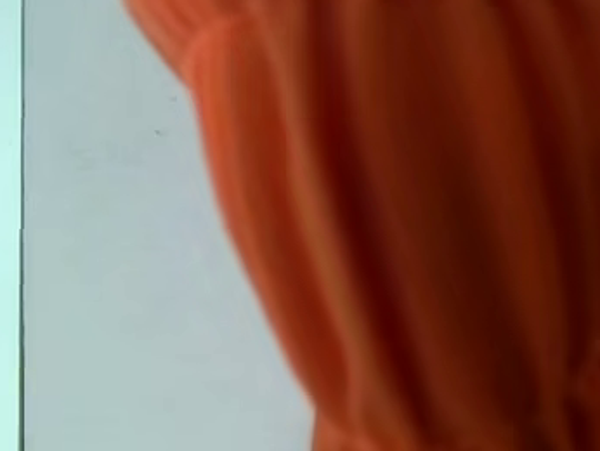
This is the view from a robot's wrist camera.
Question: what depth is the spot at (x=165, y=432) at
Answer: 23.7 cm

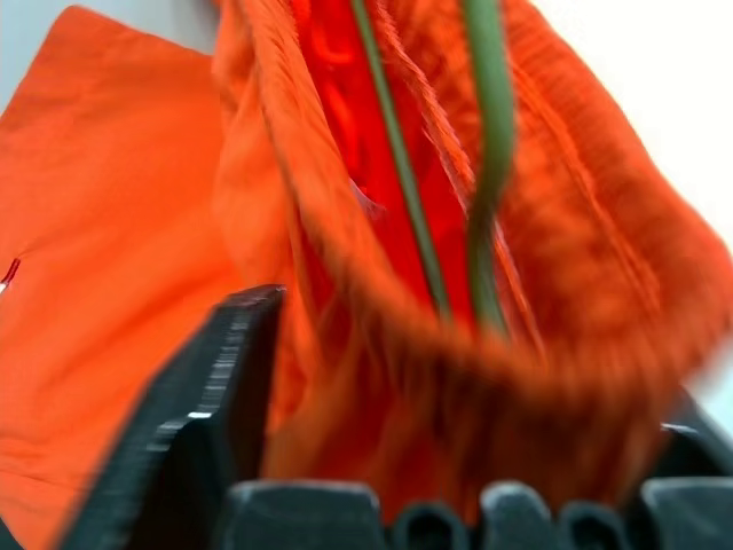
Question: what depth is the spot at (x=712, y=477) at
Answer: 6.2 cm

